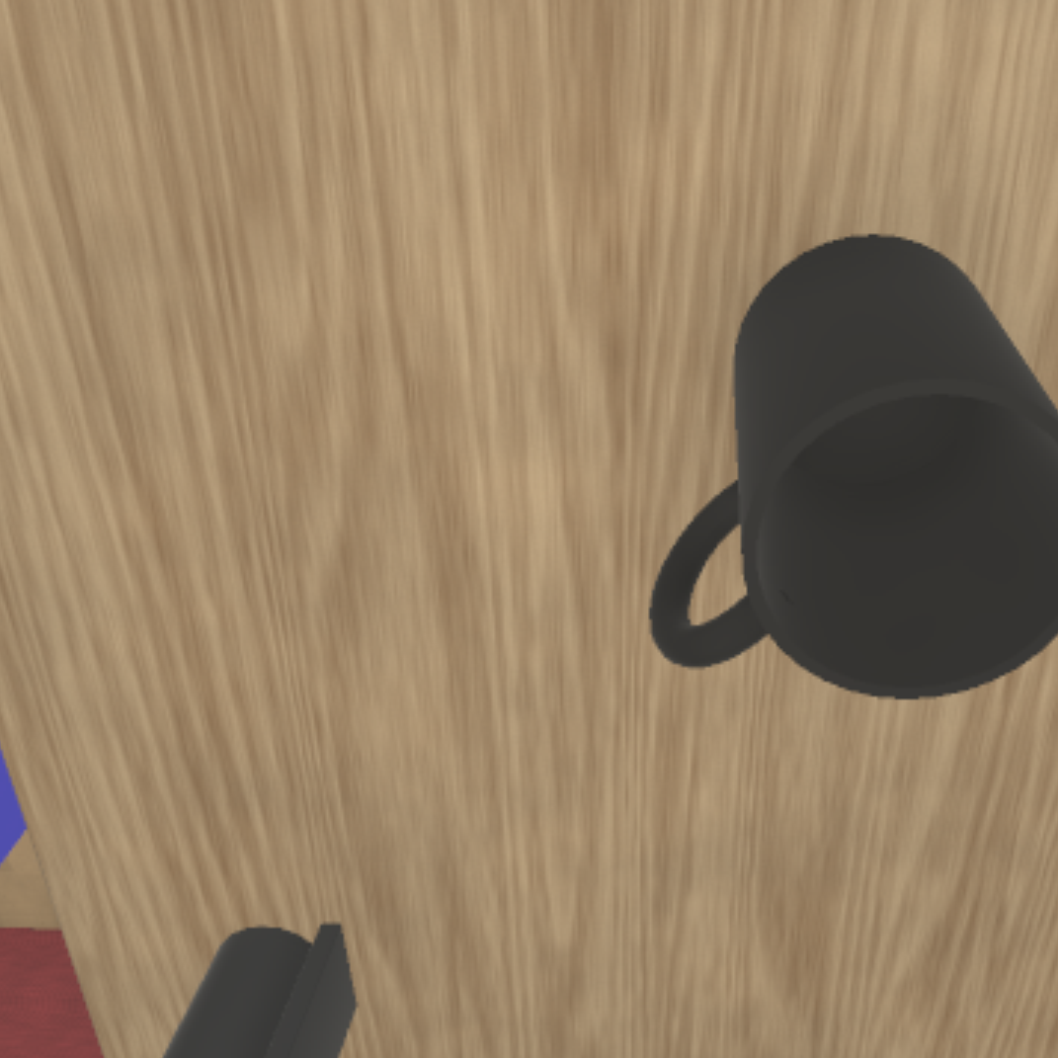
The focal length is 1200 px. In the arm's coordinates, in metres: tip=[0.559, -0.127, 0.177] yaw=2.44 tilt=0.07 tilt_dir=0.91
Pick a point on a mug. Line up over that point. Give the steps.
Mug: at (896, 493)
Going straight down, the gripper lands at: (713, 338)
Gap right in the image ≈ 0.050 m
Gap up in the image ≈ -0.039 m
Image right, in the arm's axes = (cos(yaw), sin(yaw)) = (cos(2.44), sin(2.44)) = (-0.764, 0.645)
Image up, in the arm's axes = (-sin(yaw), cos(yaw)) = (-0.645, -0.764)
Move = gap right * image right + gap up * image up = 0.050 * (-0.764, 0.645) + (-0.039) * (-0.645, -0.764) = (-0.013, 0.062) m
Target = tip + move = (0.559, -0.127) + (-0.013, 0.062) = (0.546, -0.065) m
Length of the move = sqrt((-0.013)^2 + 0.062^2) = 0.063 m
Lined up before the move (within 0.02 m)? 0.063 >= 0.02, so no
